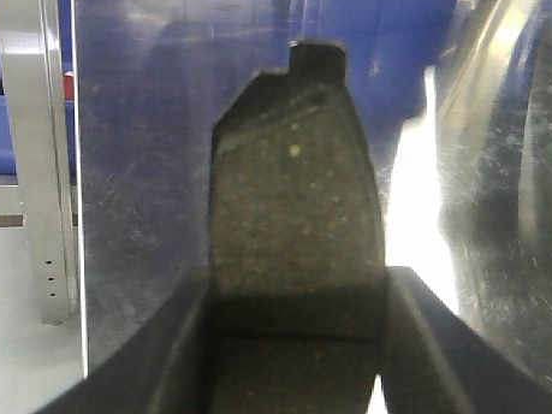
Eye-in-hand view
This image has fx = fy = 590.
Pixel (540, 163) has a depth from the camera of 50 centimetres.
Measured from the camera, the farther of pixel (464, 231) and pixel (34, 299) is pixel (34, 299).
Seen from the camera, pixel (516, 230) lies at a depth of 44 centimetres.
Along the camera's viewing axis, pixel (48, 308) is 110 centimetres out.
Measured from the camera, pixel (366, 386) is 12 centimetres away.
The distance from the camera to pixel (266, 284) is 11 centimetres.
